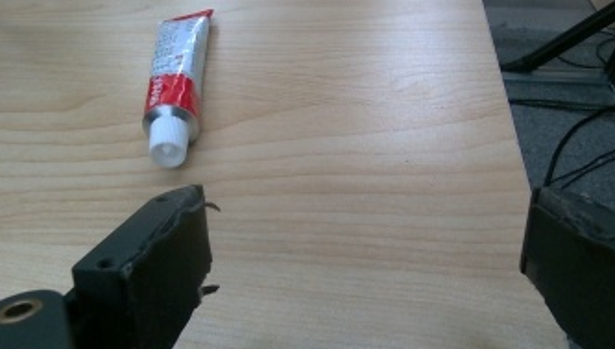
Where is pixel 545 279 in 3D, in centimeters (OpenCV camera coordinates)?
(5.0, 2.2, 8.0)

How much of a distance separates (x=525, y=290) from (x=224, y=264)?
97mm

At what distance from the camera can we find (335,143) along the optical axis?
0.563 feet

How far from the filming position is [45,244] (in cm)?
14.9

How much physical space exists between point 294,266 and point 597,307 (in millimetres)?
87

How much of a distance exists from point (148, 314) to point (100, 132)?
0.146 metres

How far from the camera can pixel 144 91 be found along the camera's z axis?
210mm

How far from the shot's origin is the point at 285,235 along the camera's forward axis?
0.465 feet

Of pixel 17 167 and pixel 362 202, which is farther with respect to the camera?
pixel 17 167

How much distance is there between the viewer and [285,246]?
13.9 cm

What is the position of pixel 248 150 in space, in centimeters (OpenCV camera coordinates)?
(-2.5, -1.0, 17.3)

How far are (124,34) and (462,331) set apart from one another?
0.248 metres

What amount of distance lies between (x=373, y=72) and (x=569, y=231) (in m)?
0.147

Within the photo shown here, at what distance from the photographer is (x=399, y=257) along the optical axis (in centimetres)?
13.1

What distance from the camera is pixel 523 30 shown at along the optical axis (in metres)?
1.239

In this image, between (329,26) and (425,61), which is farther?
(329,26)

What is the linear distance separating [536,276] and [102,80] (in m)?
0.221

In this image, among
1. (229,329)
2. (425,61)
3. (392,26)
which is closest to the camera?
(229,329)

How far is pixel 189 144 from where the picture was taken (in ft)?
0.583

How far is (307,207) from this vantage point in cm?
14.9

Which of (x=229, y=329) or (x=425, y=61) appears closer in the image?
(x=229, y=329)

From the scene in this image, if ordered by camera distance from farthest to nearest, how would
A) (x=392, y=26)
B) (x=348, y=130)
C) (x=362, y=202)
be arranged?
(x=392, y=26) > (x=348, y=130) > (x=362, y=202)

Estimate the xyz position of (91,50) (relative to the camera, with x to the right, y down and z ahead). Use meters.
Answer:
(-0.125, -0.072, 0.243)
